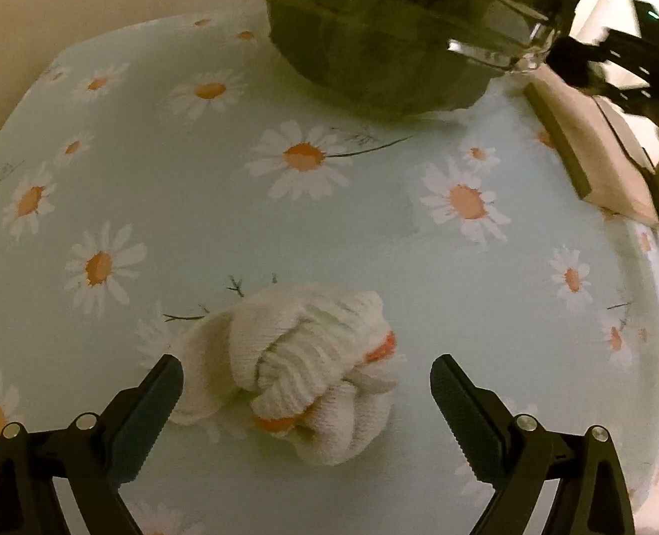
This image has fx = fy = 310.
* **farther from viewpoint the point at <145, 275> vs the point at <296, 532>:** the point at <145, 275>
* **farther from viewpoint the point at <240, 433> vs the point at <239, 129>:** the point at <239, 129>
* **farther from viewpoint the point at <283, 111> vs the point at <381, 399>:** the point at <283, 111>
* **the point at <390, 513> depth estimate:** 10.9 cm
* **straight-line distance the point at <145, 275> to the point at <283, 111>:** 13.5 cm
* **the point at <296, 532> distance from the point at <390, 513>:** 4.5 cm
